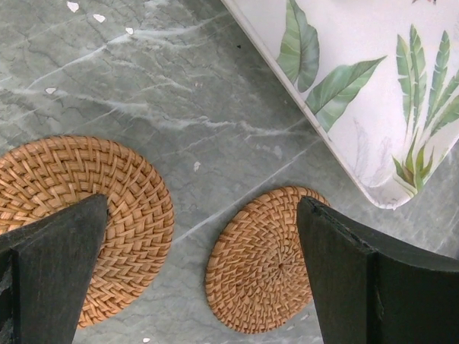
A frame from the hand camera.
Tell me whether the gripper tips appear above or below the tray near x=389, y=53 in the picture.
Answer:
below
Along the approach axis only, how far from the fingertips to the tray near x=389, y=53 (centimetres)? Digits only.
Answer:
11.1
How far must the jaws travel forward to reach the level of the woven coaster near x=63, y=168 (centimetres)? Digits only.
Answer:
0.7
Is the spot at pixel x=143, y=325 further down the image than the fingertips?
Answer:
yes
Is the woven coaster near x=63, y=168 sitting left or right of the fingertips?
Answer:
left
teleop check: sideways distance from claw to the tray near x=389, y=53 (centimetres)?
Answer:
12.1 to the right
